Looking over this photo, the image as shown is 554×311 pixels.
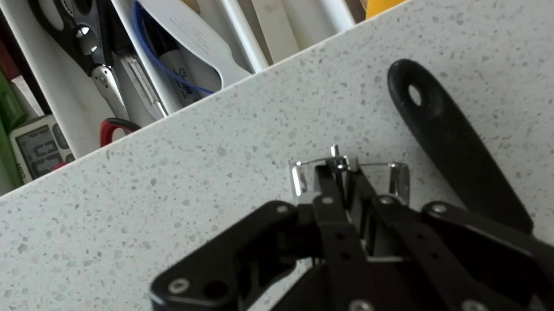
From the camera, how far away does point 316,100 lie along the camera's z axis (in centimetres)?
18.3

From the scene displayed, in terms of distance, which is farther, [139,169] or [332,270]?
[139,169]

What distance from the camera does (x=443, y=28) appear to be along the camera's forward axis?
188 mm

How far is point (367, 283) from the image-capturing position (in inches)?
3.00

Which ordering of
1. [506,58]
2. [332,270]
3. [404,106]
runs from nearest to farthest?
1. [332,270]
2. [404,106]
3. [506,58]

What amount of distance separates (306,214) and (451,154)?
9.3 centimetres

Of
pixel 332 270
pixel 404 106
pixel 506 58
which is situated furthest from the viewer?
pixel 506 58

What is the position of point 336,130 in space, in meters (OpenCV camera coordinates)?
(0.033, -0.015, 0.183)

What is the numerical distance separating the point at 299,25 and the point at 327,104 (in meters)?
0.181

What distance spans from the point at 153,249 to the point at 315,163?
4.00 inches

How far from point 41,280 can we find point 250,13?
264mm

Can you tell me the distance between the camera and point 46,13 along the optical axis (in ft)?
1.044

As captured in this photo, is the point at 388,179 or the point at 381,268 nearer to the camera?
the point at 381,268

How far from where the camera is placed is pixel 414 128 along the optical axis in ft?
0.560

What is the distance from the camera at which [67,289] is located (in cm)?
17.4

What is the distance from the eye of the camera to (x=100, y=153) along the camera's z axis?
0.176m

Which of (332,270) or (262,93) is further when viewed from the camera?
(262,93)

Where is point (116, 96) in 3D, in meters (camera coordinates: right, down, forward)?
(-0.162, -0.059, 0.316)

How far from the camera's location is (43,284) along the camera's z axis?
173 millimetres

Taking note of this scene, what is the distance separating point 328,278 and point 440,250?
36 mm

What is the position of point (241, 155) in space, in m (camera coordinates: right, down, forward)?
(-0.021, -0.001, 0.180)

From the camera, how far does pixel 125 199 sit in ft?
0.579

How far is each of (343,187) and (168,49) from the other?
0.241 meters
